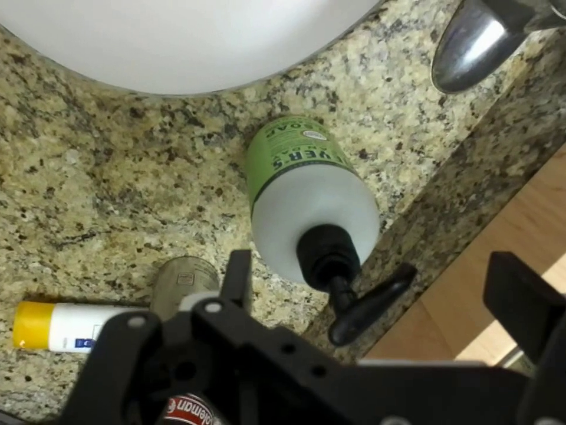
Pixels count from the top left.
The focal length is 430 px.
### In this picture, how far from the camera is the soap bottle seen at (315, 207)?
201 mm, roughly.

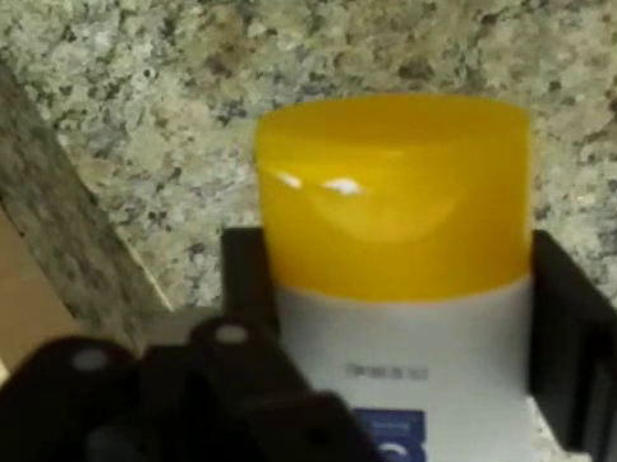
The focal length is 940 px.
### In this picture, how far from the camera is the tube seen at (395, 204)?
139 mm, roughly.

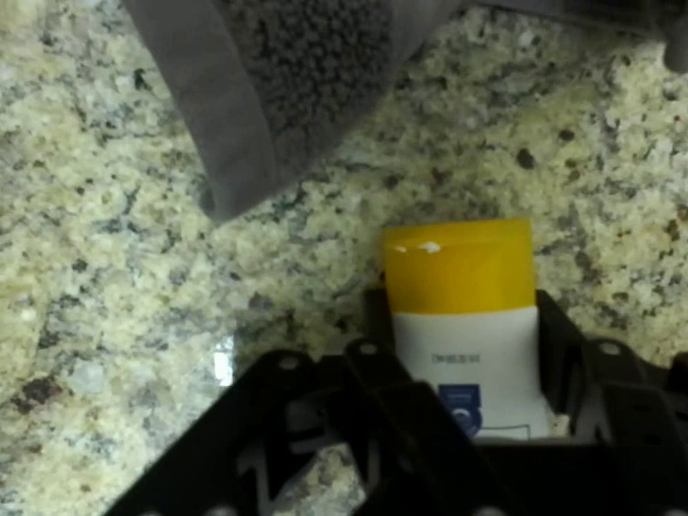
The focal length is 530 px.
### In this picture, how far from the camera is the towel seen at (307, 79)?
120 mm, roughly.

